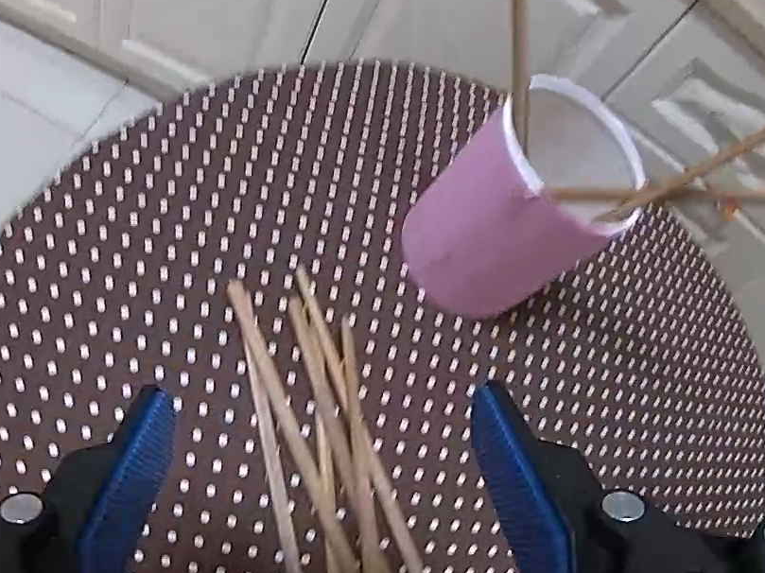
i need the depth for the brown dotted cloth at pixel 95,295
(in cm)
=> Roughly 25.1 centimeters.
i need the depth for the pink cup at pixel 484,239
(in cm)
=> Roughly 24.9 centimeters.
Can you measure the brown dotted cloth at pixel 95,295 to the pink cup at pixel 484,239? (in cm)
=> That's roughly 17.6 centimeters.
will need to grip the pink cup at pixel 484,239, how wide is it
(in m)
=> 0.071 meters wide.
